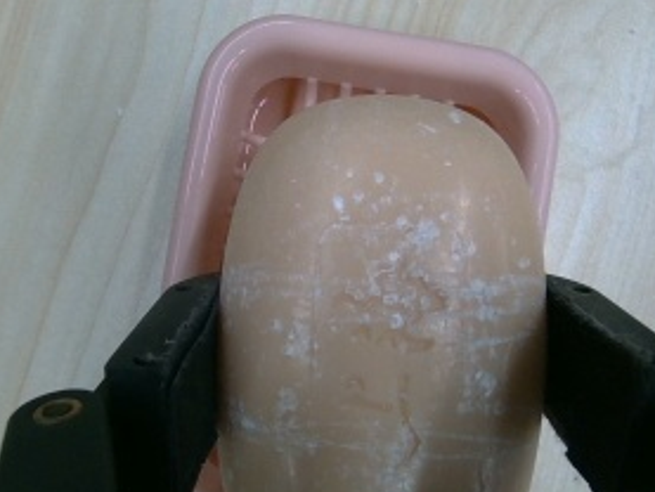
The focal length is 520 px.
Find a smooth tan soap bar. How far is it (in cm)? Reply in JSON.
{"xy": [386, 325], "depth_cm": 7.5}
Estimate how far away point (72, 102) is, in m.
0.15
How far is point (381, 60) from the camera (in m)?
0.12
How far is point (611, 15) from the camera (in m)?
0.15
